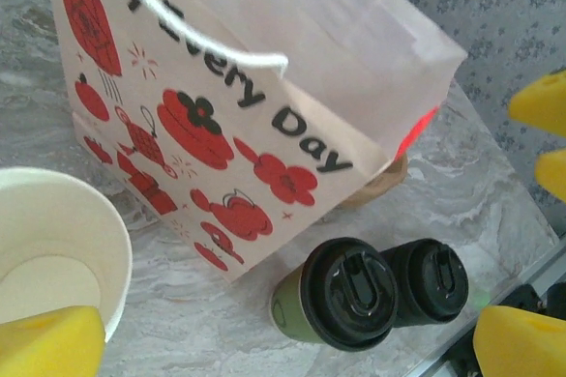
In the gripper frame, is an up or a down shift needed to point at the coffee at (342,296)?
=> Down
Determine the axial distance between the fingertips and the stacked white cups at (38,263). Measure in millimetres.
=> 124 millimetres
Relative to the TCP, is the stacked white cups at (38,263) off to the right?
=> No
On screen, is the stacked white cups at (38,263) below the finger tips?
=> No
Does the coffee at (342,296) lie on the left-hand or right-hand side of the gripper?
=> Right
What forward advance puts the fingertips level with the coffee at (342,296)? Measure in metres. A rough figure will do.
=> 0.15 metres
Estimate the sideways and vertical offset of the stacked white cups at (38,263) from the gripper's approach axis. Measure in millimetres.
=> Left: 159 millimetres, down: 77 millimetres
